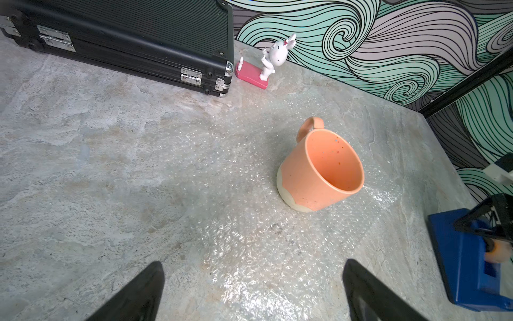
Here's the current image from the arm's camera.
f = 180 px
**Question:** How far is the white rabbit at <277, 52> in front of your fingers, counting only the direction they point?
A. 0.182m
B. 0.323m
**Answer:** B

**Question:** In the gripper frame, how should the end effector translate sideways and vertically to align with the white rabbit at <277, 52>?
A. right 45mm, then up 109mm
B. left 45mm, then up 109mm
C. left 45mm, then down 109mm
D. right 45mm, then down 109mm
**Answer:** A

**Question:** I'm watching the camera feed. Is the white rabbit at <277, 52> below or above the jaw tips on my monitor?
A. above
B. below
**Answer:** A

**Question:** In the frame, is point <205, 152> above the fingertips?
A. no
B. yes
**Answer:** B

